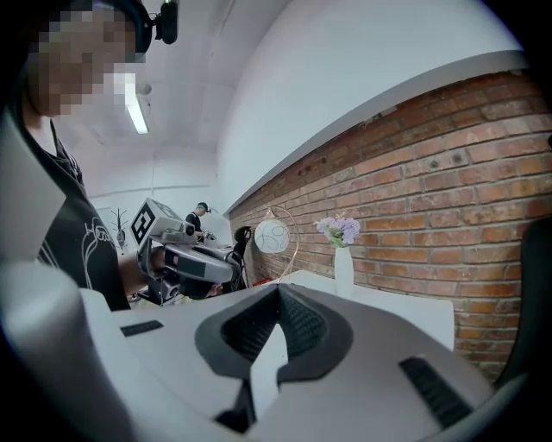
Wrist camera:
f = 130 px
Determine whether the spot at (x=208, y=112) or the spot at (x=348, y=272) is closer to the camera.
The spot at (x=348, y=272).
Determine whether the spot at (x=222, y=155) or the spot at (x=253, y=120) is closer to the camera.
The spot at (x=253, y=120).
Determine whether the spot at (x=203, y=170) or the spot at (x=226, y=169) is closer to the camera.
The spot at (x=226, y=169).
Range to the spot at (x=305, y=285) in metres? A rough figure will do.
0.6 metres.
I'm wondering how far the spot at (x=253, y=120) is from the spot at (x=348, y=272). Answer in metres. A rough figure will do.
1.3 metres.
